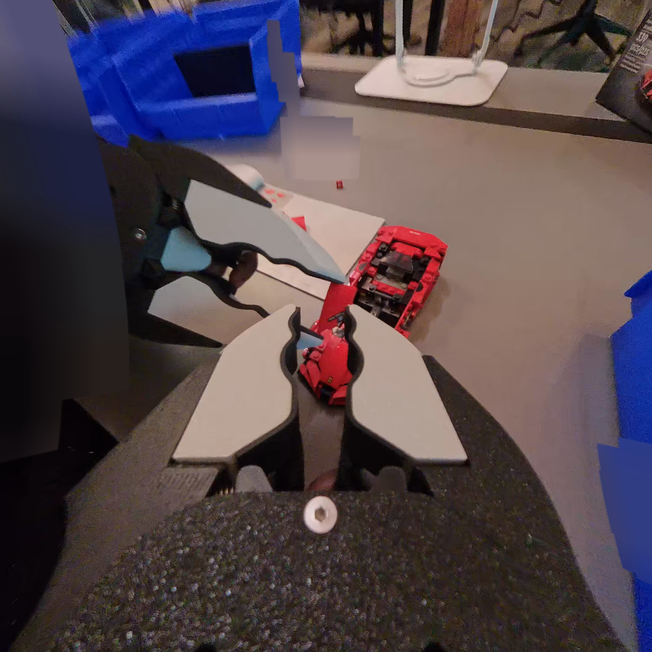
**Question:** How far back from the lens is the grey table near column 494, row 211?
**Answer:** 11.8 in

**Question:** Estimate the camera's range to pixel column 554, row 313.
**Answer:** 9.1 in

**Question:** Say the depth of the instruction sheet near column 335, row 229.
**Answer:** 12.3 in

